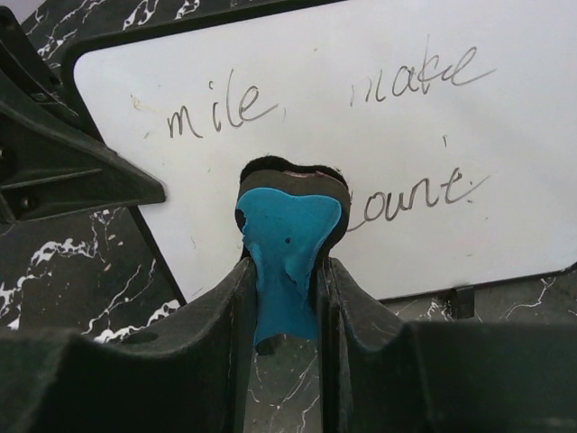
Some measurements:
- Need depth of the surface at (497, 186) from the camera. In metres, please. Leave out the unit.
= 0.235
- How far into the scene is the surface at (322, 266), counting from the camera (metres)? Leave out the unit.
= 0.129
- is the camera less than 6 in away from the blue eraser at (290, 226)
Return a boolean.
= true
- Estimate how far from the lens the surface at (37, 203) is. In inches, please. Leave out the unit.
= 8.8
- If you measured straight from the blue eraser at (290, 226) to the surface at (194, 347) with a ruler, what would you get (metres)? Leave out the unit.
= 0.064
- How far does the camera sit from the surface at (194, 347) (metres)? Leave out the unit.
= 0.063
